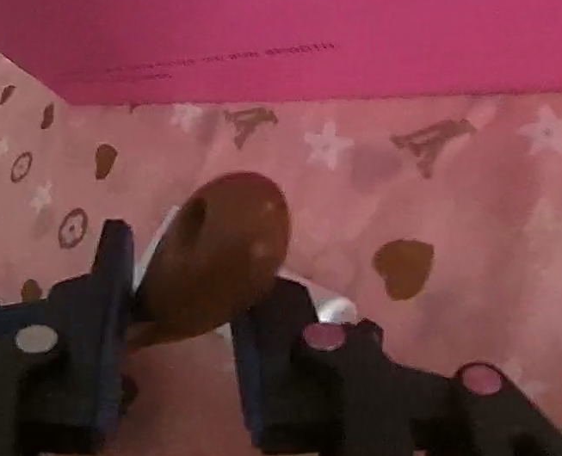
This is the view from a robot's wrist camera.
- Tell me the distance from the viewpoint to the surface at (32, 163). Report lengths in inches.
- Approximately 11.1in.
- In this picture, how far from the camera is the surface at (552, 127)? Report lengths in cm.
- Its depth is about 14.4cm.
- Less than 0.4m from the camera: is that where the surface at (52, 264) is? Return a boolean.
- true
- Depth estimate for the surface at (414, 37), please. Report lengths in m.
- The camera is 0.145m from the surface at (414, 37).
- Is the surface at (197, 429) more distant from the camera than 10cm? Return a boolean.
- true
